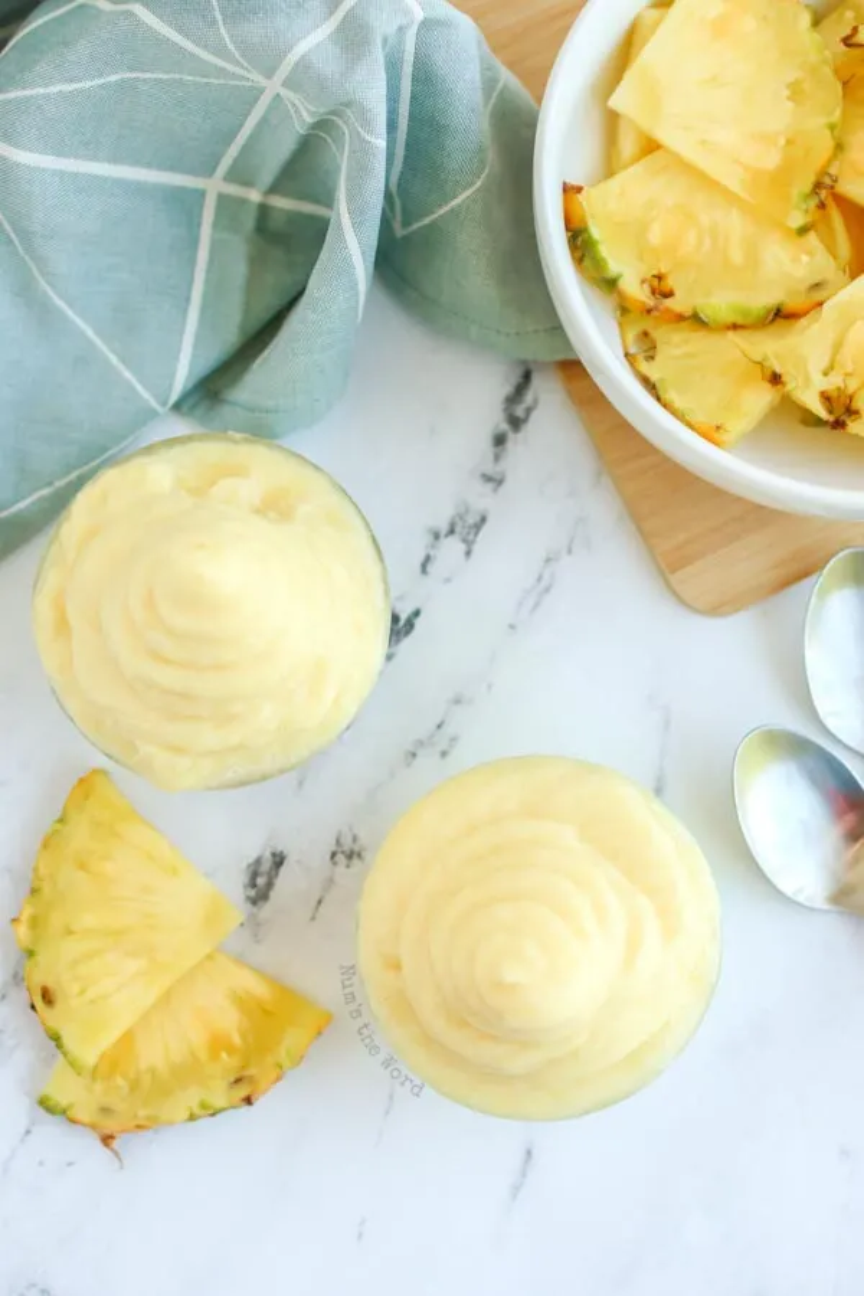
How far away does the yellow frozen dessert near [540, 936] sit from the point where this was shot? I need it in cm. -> 44.9 centimeters
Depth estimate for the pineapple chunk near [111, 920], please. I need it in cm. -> 49.7 centimeters
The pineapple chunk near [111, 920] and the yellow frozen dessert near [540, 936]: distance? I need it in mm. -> 115 millimeters
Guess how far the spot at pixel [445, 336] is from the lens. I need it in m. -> 0.524 meters
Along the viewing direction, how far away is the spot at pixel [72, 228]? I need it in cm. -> 47.8 centimeters
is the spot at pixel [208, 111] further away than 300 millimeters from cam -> Yes
